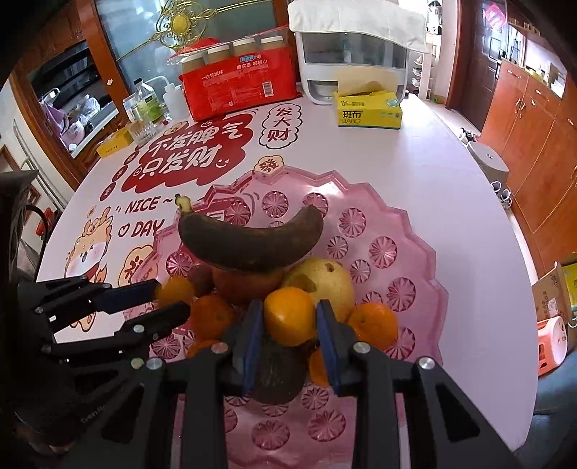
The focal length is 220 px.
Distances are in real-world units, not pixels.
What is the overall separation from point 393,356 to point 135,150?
2.468ft

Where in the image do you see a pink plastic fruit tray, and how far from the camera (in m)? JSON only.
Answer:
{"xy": [404, 238], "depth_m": 0.173}

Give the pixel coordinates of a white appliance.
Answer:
(353, 61)

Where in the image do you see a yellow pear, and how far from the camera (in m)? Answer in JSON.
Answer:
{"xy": [325, 281], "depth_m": 0.163}

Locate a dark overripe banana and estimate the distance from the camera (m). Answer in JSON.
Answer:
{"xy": [249, 242], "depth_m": 0.156}

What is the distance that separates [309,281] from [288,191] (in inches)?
4.16

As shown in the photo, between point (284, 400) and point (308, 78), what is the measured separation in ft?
1.807

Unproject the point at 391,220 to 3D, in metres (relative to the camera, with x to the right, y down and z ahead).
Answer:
(0.092, -0.025, 0.182)

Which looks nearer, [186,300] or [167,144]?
[186,300]

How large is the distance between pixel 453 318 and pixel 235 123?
54.6 centimetres

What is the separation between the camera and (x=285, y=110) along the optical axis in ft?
1.480

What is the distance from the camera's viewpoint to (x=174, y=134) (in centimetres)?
48.8

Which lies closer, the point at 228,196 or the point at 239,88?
the point at 228,196

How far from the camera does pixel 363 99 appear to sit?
339mm

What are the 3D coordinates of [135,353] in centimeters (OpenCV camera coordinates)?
(-7.9, 5.4, 8.3)

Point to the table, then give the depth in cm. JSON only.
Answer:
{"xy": [433, 162], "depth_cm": 30.6}

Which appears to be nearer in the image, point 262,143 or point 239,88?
point 262,143

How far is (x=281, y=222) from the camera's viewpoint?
23.6 centimetres

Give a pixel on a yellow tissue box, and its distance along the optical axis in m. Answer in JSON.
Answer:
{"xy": [368, 112], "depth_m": 0.341}

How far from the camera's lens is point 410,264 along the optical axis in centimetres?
16.5

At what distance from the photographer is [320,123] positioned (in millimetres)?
396

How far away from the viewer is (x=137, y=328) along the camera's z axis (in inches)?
3.84

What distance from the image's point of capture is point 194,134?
1.499 feet
